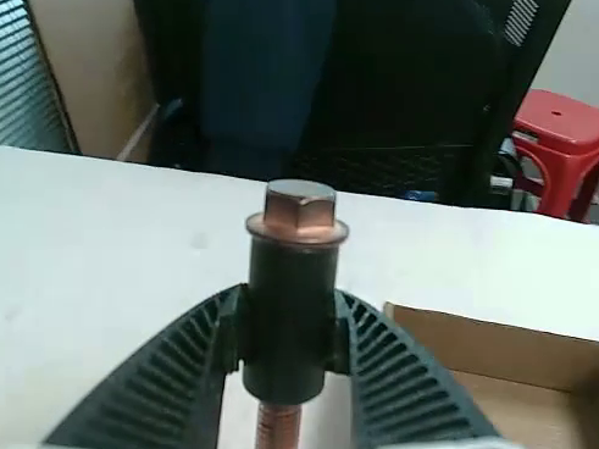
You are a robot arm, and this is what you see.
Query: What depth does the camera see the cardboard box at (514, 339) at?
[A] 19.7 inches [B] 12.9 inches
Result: [B]
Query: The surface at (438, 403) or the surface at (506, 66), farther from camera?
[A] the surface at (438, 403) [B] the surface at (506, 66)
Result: [B]
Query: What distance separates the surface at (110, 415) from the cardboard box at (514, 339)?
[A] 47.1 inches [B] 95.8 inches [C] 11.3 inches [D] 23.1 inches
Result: [C]
